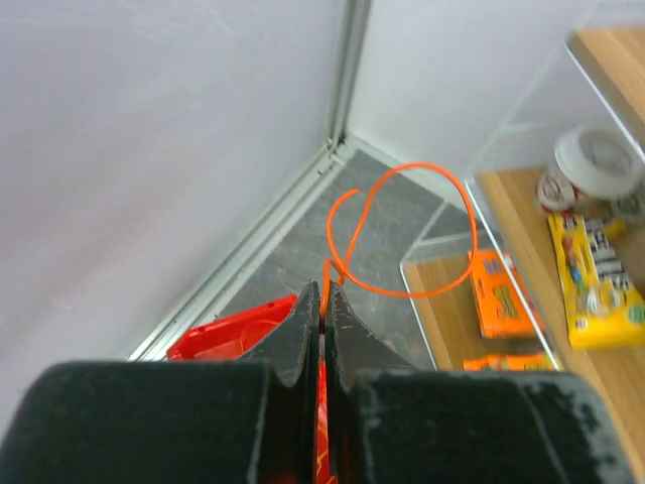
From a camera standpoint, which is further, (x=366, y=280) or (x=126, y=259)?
(x=366, y=280)

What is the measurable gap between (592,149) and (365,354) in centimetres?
35.4

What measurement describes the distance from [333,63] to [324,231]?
0.860ft

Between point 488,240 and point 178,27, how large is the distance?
0.479 metres

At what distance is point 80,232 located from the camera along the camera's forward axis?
35.6 centimetres

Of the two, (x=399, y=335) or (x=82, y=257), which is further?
(x=399, y=335)

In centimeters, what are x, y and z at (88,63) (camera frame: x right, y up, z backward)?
(-16.7, 12.5, -27.2)

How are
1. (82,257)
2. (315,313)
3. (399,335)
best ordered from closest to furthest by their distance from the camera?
(315,313)
(82,257)
(399,335)

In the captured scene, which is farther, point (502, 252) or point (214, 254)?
point (214, 254)

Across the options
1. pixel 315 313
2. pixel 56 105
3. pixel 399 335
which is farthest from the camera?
pixel 399 335

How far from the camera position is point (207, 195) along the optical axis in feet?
1.673

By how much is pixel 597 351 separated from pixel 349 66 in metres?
0.509

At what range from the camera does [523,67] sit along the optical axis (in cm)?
49.4

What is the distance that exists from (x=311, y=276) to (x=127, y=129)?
34.5cm

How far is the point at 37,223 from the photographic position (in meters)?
0.311

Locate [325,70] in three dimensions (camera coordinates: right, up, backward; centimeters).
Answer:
(-0.6, 26.2, -59.6)

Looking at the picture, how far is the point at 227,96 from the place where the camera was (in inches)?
16.91

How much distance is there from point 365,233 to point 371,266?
0.060 m

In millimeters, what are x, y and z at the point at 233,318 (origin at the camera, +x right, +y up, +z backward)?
(-119, -94, -492)

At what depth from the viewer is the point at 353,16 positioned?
548 millimetres

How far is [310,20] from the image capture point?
0.486 metres

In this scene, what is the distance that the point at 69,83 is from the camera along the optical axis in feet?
0.882

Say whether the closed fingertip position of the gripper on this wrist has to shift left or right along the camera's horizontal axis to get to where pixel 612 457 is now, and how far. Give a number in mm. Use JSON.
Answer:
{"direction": "right", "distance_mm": 24}

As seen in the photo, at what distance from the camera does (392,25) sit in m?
0.555

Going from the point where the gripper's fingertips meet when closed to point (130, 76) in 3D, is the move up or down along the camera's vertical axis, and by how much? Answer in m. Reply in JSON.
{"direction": "up", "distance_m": 0.151}

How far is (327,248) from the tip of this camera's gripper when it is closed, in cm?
48.5

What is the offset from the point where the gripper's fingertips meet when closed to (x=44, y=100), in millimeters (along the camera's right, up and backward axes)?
(-187, 115, -112)
